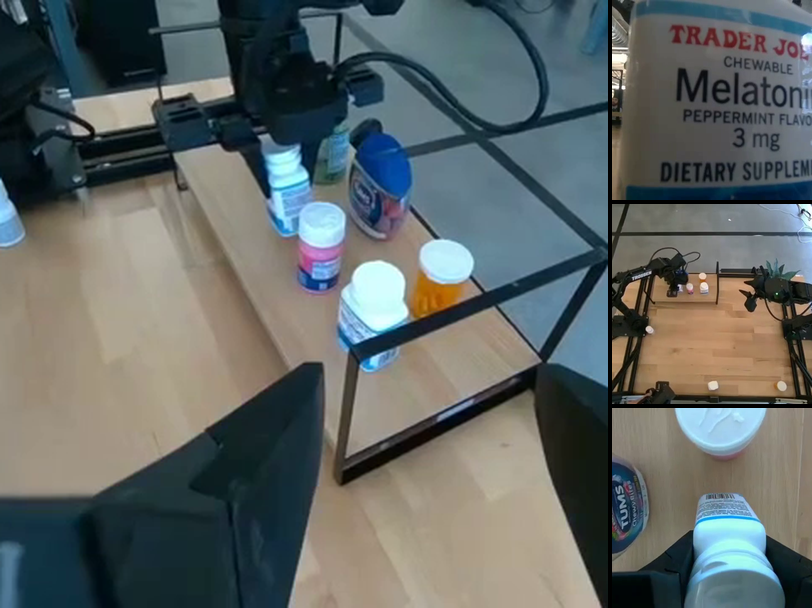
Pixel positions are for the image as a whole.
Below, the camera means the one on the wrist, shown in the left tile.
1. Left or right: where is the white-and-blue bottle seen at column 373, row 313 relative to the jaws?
left
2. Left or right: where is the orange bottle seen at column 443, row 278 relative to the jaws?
right
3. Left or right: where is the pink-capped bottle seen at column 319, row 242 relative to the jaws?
left
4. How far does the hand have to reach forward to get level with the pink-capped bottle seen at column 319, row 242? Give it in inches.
~13.8 in
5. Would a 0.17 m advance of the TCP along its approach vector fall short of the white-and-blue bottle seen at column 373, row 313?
yes
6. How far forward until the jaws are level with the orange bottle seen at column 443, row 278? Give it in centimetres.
~34.0 cm
